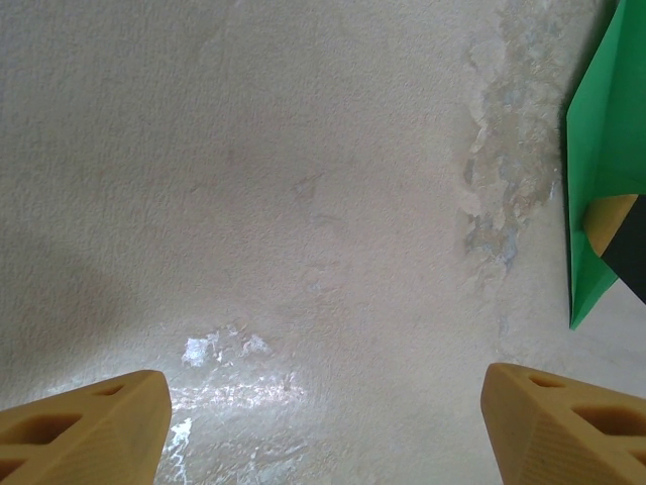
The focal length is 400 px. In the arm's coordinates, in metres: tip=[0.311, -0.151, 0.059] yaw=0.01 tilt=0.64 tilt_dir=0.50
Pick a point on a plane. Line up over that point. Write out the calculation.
Plane: pixel (606, 152)
Going straight down, the gripper lands at: (248, 324)
Error right in the picture: about 0.210 m
Error up in the picture: about 0.063 m
Picture right, in the arm's axes = (cos(yaw), sin(yaw)) = (cos(0.01), sin(0.01)) = (1.000, 0.010)
Picture up, in the arm's axes = (-sin(yaw), cos(yaw)) = (-0.010, 1.000)
Move = error right * picture right + error up * picture up = 0.210 * (1.000, 0.010) + 0.063 * (-0.010, 1.000) = (0.209, 0.065) m
Target = tip + move = (0.311, -0.151) + (0.209, 0.065) = (0.520, -0.086) m
Distance to move = sqrt(0.209^2 + 0.065^2) = 0.219 m
Lined up to begin with (within 0.02 m)? 0.219 >= 0.02, so no
